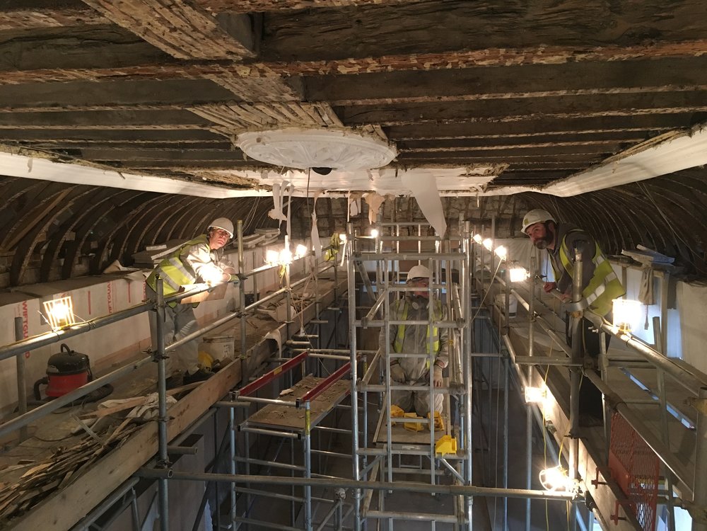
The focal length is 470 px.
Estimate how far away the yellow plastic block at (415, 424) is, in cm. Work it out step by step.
Endpoints: (403, 424), (423, 424)
True size ≈ 17.6 cm
Size in pixels = 423 - 403 = 20 px
Depth = focal length * true size / size in pixels = 470 * 17.6 / 20 = 413.6 cm
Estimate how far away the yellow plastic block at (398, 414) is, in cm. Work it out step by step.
Endpoints: (394, 404), (394, 425)
True size ≈ 19.2 cm
Size in pixels = 425 - 404 = 21 px
Depth = focal length * true size / size in pixels = 470 * 19.2 / 21 = 429.7 cm
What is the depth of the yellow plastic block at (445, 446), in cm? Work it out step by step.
Endpoints: (435, 445), (457, 445)
True size ≈ 17.3 cm
Size in pixels = 457 - 435 = 22 px
Depth = focal length * true size / size in pixels = 470 * 17.3 / 22 = 369.6 cm
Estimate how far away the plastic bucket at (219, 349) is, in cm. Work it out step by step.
Endpoints: (200, 347), (235, 348)
True size ≈ 37.3 cm
Size in pixels = sqrt((235 - 200)^2 + (348 - 347)^2) = 35 px
Depth = focal length * true size / size in pixels = 470 * 37.3 / 35 = 500.9 cm
